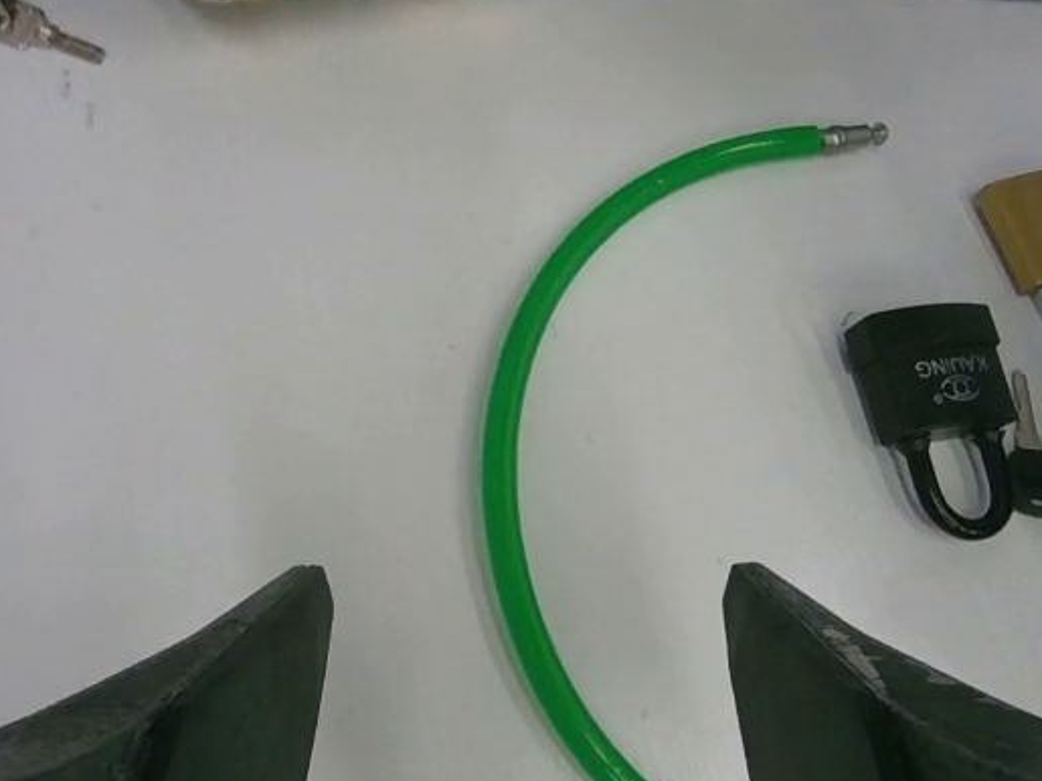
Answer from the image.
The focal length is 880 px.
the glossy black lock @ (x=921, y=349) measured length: 8.7 cm
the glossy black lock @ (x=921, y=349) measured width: 5.3 cm
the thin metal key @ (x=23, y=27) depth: 31.7 cm
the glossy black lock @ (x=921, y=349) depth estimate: 32.0 cm
